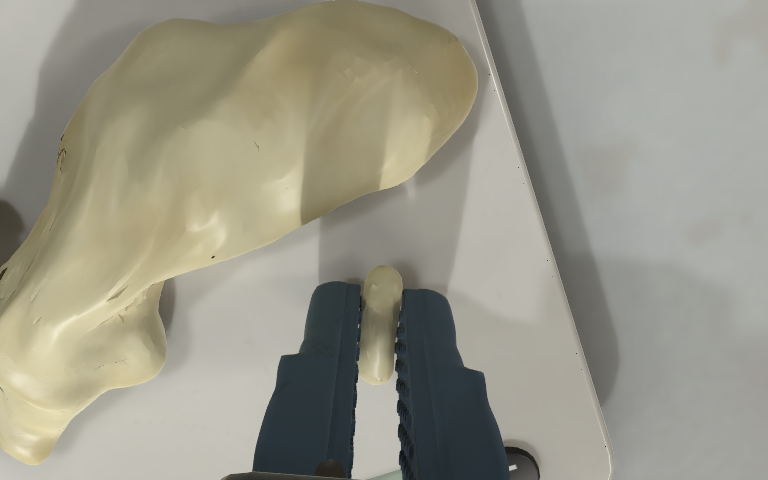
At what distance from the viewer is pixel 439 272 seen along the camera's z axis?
0.17 m

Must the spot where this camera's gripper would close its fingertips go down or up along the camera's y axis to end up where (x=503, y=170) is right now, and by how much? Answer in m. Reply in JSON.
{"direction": "up", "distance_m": 0.035}

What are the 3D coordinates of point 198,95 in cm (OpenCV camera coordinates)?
(-3.5, -2.7, 12.8)

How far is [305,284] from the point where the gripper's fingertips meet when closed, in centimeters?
2.0

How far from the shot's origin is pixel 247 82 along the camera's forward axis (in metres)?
0.13

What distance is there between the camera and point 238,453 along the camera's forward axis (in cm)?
18.8

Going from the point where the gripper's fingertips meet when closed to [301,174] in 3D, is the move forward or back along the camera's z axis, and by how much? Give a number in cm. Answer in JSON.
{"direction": "back", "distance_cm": 3.7}

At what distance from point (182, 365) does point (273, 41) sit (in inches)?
3.64

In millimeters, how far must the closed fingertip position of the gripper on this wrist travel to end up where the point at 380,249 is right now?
16

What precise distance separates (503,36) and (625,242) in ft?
0.21

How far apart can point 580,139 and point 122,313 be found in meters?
0.12

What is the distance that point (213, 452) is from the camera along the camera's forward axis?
0.19 m

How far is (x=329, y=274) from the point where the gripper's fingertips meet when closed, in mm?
16

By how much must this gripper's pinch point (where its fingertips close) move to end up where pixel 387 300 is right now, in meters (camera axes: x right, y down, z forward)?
(0.002, -0.005, -0.012)

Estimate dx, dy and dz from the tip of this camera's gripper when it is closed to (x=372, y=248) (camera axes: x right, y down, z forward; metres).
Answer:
(-0.002, -0.017, 0.000)

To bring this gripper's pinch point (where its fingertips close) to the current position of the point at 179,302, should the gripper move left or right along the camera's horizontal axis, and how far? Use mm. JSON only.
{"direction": "left", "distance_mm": 50}

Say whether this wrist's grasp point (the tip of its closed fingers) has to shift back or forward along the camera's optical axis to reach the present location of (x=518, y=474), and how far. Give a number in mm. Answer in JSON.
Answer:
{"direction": "forward", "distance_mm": 20}

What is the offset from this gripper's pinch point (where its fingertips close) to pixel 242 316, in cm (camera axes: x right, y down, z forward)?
(-3.5, 0.1, 0.7)

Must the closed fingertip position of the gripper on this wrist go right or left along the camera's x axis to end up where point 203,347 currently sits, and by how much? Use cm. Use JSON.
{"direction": "left", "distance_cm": 4.5}

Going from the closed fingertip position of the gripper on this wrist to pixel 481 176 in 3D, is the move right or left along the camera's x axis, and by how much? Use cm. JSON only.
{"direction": "right", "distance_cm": 2.4}
